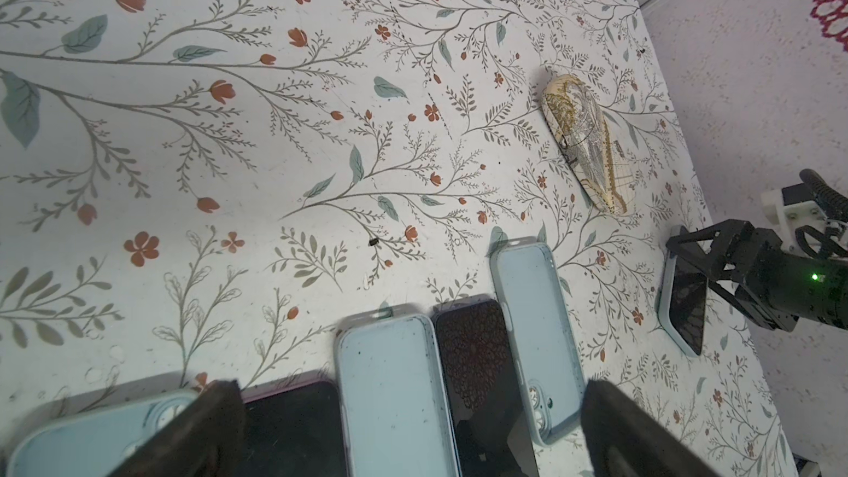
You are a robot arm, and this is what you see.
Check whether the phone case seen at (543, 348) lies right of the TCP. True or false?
True
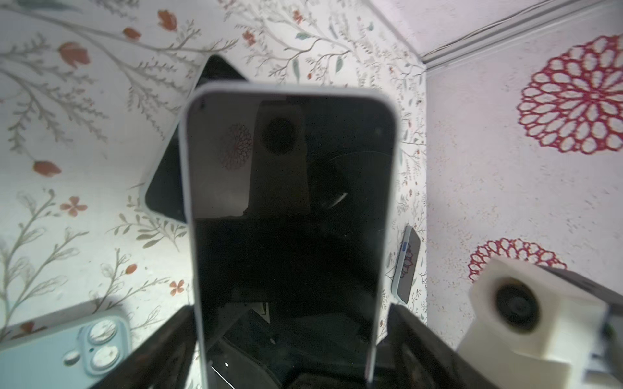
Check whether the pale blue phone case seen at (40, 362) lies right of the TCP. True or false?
False
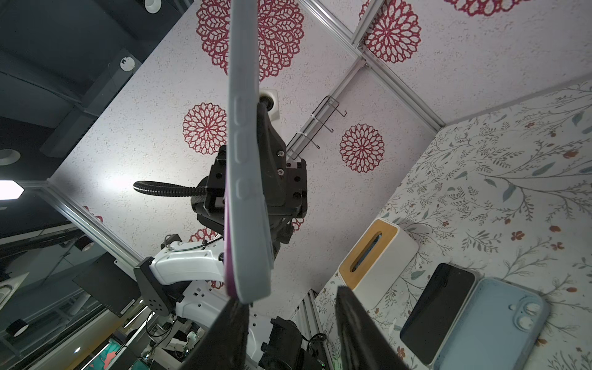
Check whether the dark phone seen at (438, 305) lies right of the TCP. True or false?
True
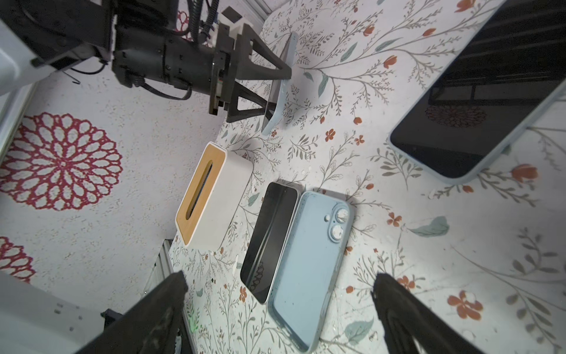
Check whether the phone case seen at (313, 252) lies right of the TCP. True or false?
True
